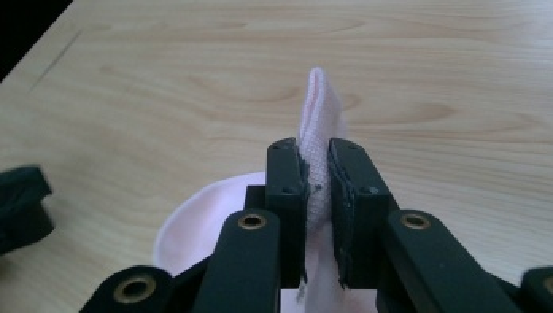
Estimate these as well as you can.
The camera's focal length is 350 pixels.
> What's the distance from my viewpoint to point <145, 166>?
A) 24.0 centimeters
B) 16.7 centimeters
A
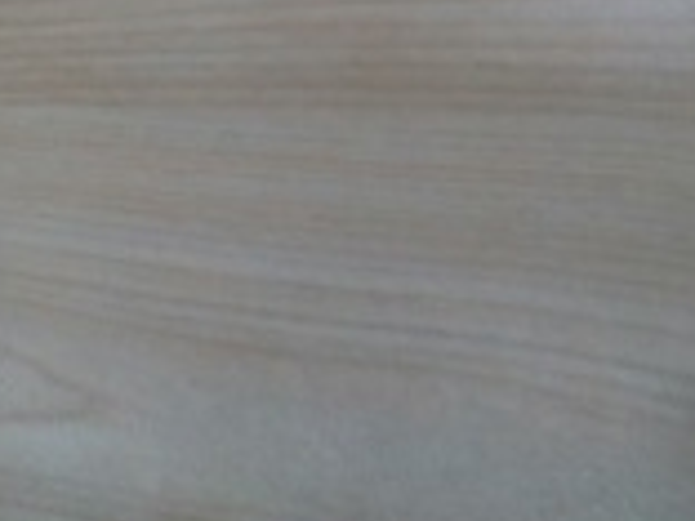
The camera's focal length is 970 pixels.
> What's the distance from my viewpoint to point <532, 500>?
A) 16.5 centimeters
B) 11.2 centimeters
B
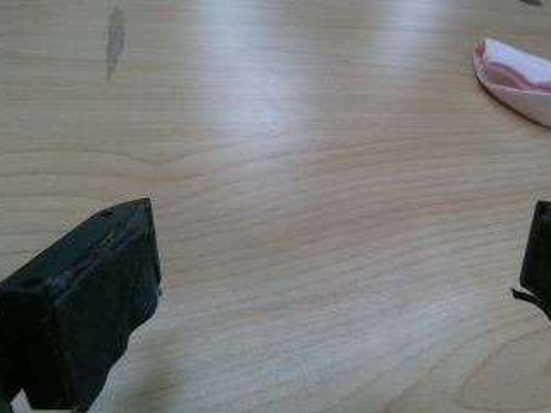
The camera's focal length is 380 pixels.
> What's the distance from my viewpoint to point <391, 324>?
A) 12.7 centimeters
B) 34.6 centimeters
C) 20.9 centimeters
A
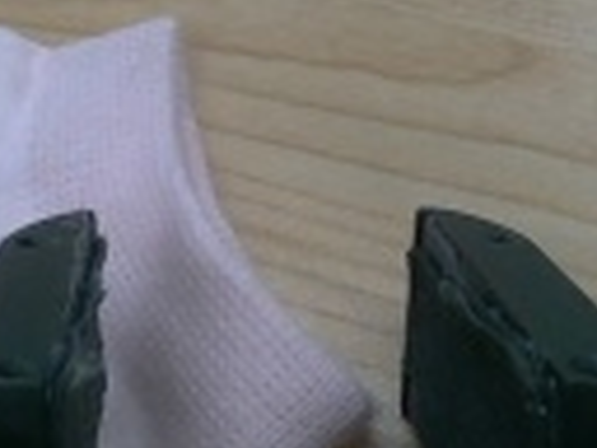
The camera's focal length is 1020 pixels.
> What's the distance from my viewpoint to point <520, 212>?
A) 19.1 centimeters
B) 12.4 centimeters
B
